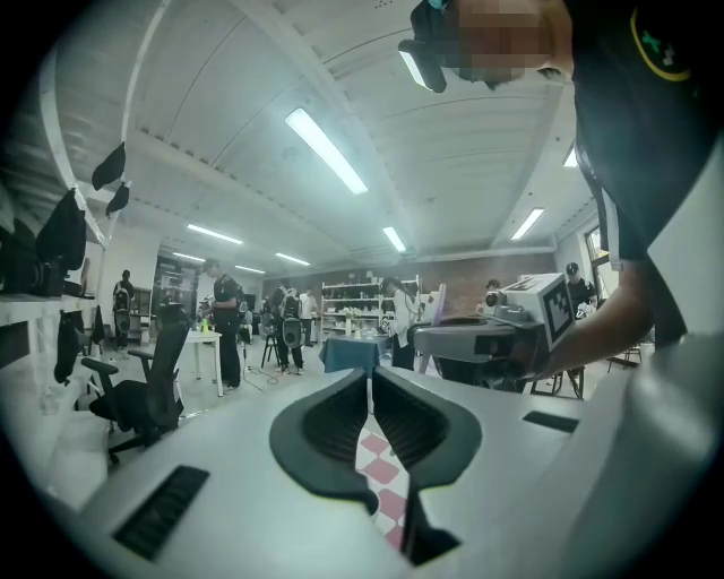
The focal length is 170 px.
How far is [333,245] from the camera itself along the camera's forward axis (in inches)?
167.99

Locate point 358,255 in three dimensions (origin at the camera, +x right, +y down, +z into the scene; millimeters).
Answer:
(-218, -971, 4950)

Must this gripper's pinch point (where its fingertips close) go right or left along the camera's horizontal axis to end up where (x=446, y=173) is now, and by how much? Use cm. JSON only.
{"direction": "right", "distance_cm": 108.3}

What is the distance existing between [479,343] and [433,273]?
473.4cm

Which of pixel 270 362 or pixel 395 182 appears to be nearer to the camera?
pixel 395 182

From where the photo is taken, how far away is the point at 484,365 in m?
0.147

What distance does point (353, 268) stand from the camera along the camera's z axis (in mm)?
5123

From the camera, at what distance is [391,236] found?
10.533ft

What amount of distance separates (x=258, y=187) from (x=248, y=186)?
16.6 centimetres

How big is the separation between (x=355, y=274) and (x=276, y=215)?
2.828m

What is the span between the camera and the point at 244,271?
495.7 cm

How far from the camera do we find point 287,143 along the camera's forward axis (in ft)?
4.881

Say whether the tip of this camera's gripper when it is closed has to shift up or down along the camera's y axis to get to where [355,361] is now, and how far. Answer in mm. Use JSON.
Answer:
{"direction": "down", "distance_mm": 691}

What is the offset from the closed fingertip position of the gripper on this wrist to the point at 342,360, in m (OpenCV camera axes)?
(-0.254, 0.712, 1.611)

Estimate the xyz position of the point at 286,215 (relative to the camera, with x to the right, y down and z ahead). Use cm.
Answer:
(-146.3, -135.4, 288.3)

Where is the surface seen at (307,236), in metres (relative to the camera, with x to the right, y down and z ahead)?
(-1.407, -1.237, 3.918)

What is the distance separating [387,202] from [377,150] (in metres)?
1.059

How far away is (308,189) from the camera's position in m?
2.340

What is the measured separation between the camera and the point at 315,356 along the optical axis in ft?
11.729

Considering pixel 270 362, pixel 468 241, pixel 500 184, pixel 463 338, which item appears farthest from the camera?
pixel 468 241

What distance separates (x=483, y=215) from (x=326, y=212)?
3016mm

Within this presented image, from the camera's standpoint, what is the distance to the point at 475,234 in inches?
140.50

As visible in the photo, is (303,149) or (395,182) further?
(395,182)

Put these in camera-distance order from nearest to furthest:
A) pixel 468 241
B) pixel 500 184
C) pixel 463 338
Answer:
1. pixel 463 338
2. pixel 500 184
3. pixel 468 241

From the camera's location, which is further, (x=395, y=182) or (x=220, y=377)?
(x=395, y=182)

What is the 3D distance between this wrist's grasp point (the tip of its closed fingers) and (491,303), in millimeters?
180

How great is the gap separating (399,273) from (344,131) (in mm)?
3802
